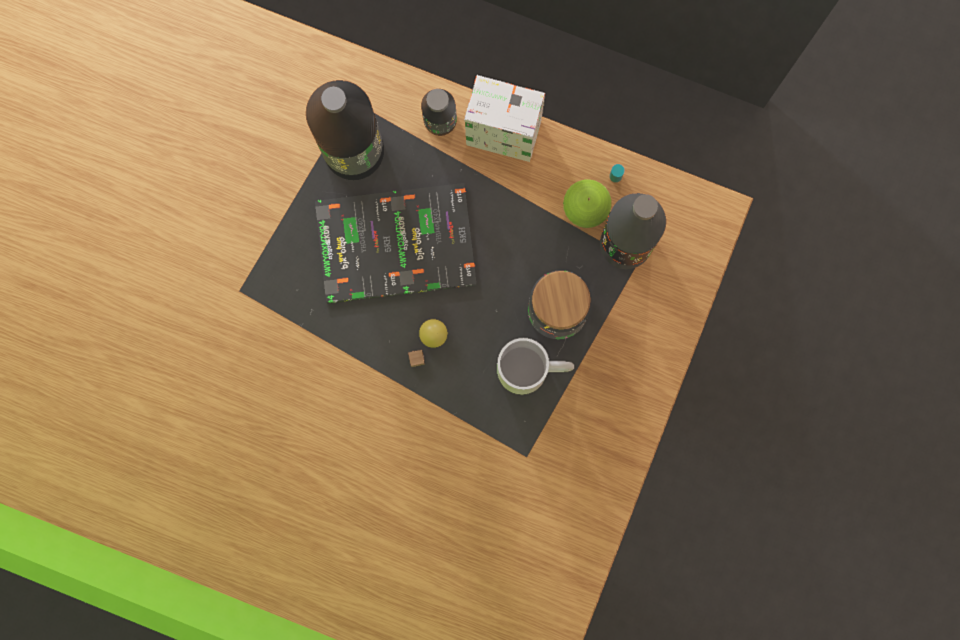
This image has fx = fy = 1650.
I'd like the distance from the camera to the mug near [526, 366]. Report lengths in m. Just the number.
2.35
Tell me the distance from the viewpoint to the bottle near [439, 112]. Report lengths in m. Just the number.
2.29
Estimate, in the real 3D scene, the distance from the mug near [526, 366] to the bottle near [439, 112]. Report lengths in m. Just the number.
0.38
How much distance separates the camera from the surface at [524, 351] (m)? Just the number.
2.35
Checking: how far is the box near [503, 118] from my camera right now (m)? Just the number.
2.23
